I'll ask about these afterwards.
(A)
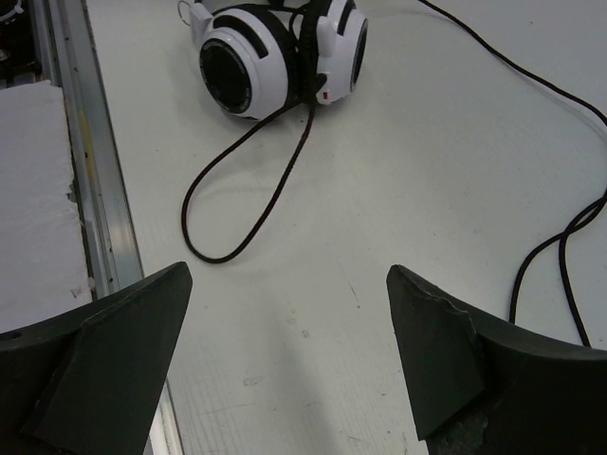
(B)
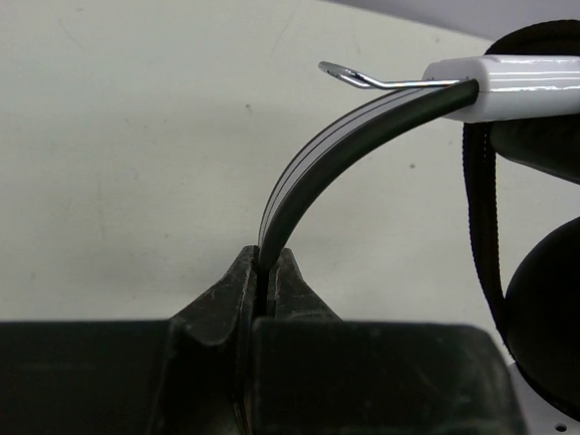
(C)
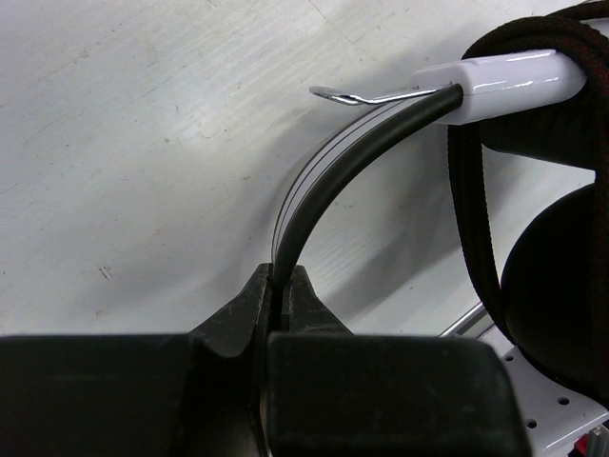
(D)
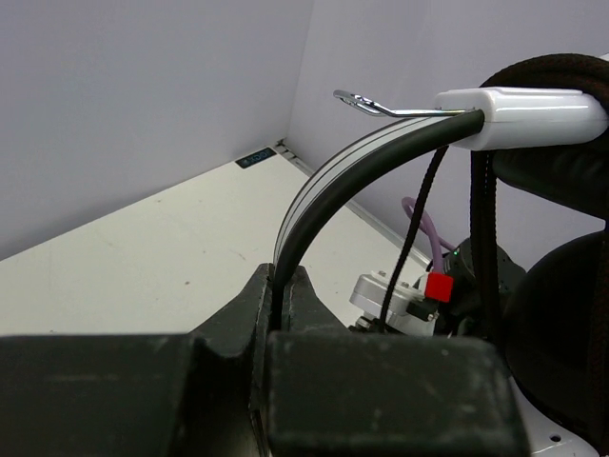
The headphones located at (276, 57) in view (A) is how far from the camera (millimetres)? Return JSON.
{"value_mm": 310}
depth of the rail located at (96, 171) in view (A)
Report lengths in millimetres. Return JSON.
{"value_mm": 355}
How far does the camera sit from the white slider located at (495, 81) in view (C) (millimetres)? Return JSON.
{"value_mm": 107}
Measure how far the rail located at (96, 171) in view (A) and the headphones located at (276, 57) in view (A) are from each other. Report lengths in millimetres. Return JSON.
{"value_mm": 203}
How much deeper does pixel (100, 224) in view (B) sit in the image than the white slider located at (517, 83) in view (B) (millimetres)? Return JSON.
{"value_mm": 234}
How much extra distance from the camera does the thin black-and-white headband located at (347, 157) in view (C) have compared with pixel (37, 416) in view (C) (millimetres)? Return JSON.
{"value_mm": 82}
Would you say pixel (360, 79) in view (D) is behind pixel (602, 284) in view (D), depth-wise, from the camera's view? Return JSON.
{"value": true}
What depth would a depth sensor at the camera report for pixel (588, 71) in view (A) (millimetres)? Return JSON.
{"value_mm": 435}
